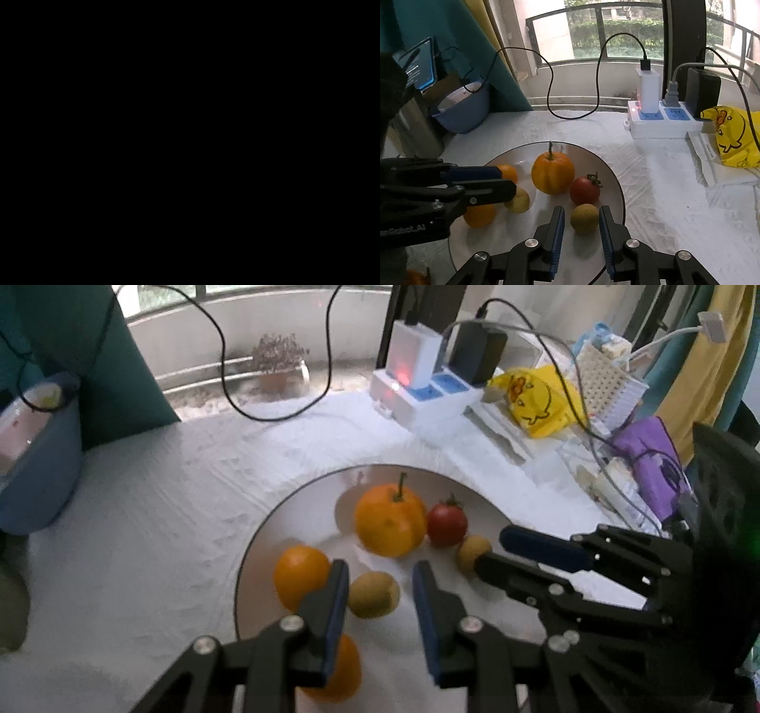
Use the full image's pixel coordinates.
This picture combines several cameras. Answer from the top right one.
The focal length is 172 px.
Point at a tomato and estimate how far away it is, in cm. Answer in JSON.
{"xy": [585, 191], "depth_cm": 14.5}
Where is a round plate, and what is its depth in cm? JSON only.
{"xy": [613, 184], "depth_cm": 14.5}
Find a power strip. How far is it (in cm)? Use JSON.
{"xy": [662, 122], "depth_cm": 20.3}
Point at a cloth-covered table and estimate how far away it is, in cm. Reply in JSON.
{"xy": [653, 178], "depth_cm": 17.3}
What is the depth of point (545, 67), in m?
1.672
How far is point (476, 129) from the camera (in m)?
0.319
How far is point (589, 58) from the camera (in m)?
1.550
